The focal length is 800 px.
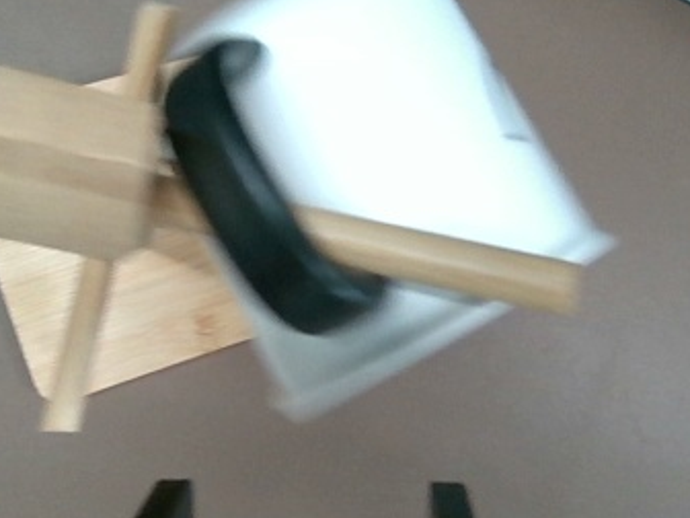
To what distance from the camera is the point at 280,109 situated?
161mm

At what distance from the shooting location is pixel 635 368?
51.2cm

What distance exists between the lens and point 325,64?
0.166m

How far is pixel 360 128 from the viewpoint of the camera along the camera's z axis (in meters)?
0.163

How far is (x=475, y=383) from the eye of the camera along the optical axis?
0.490 meters

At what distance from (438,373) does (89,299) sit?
29.3 cm

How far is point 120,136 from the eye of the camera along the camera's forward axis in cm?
11.8

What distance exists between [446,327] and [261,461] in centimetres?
31.9

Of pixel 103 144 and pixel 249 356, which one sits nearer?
pixel 103 144

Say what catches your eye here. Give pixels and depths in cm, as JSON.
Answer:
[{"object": "peg", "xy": [475, 272], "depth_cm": 13.9}, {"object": "cup", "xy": [403, 118], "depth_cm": 16.6}]

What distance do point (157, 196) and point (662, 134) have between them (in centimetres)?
44.3

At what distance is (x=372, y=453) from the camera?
47.7 centimetres

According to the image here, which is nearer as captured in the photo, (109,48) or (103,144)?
(103,144)

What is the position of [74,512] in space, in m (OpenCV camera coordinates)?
(-0.149, 0.140, 0.443)

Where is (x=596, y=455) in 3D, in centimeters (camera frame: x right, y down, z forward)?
(16.1, 12.6, 50.8)

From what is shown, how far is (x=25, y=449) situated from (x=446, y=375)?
0.799 feet

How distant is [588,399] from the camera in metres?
0.505

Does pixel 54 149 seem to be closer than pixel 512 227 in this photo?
Yes
